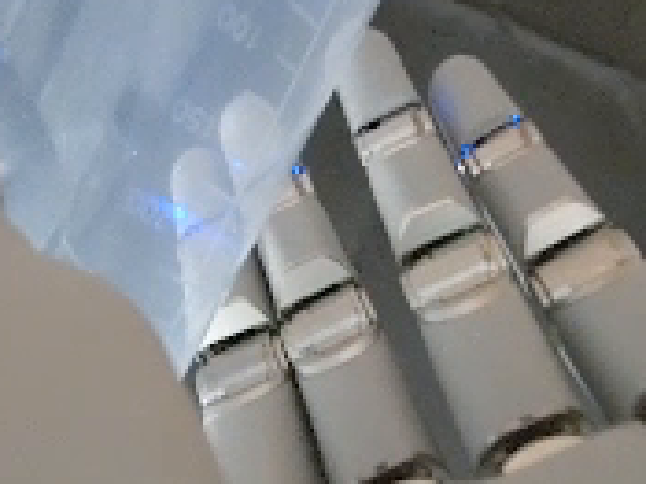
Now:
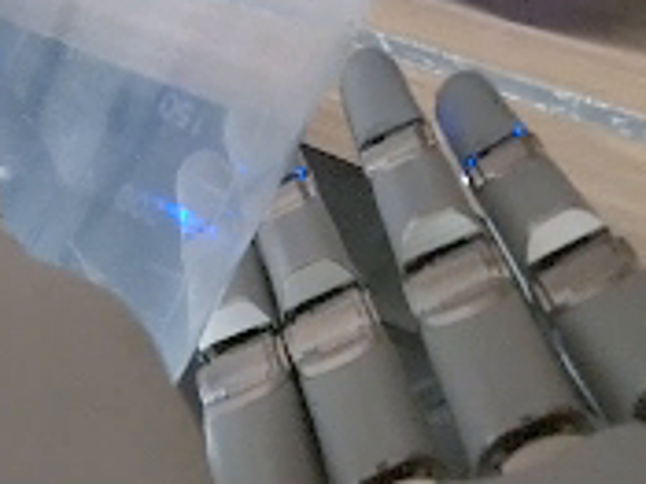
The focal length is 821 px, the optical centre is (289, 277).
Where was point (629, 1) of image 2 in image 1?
out of view
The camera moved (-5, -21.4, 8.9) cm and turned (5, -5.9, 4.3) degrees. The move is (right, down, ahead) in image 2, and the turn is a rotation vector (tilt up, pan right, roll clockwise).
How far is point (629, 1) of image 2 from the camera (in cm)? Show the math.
Match in image 1: out of view, so can't triangulate
Estimated depth ≈ 15.1 cm
